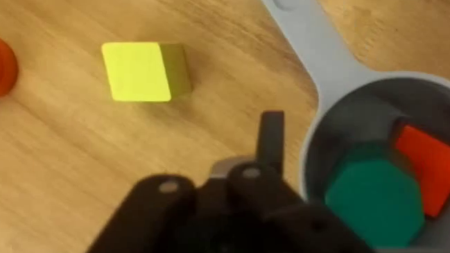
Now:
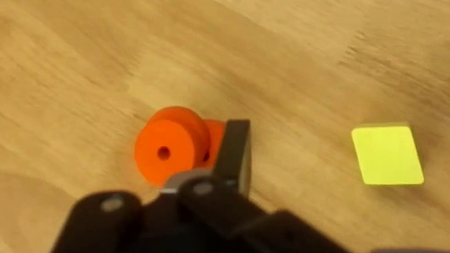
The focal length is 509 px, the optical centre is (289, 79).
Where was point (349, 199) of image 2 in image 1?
[120, 119]
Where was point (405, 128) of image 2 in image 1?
[155, 45]
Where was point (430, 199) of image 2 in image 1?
[197, 119]
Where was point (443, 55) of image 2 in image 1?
out of view
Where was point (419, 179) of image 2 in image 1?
[167, 97]
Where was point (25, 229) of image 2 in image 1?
out of view
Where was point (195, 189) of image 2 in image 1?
on the gripper
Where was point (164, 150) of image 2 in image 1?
out of view
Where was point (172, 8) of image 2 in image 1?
out of view
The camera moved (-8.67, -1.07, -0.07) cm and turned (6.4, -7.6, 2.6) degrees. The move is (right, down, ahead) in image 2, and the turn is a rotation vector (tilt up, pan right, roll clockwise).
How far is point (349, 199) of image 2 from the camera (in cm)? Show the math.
Same point in image 1: (120, 119)
Lens distortion: small
Corrected for the turn = (120, 119) rotated by (-6.4, 7.6, -2.6) degrees = (193, 181)
Disparity in x = 193 - 349 = -156 px
Pixels from centre = 193 - 289 = -96 px
Depth = (focal length * move right - pixels from centre * move ahead) / disparity = (509 * (-8.67) - (-96) * (-0.07)) / (-156) = (-4413.03 - 6.72) / (-156) = -4419.75 / (-156) = 28.3 cm
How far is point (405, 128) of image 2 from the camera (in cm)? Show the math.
Same point in image 1: (155, 45)
Lens distortion: small
Corrected for the turn = (155, 45) rotated by (-6.4, 7.6, -2.6) degrees = (225, 107)
Disparity in x = 225 - 405 = -180 px
Pixels from centre = 225 - 289 = -64 px
Depth = (focal length * move right - pixels from centre * move ahead) / disparity = (509 * (-8.67) - (-64) * (-0.07)) / (-180) = (-4413.03 - 4.48) / (-180) = -4417.51 / (-180) = 24.5 cm
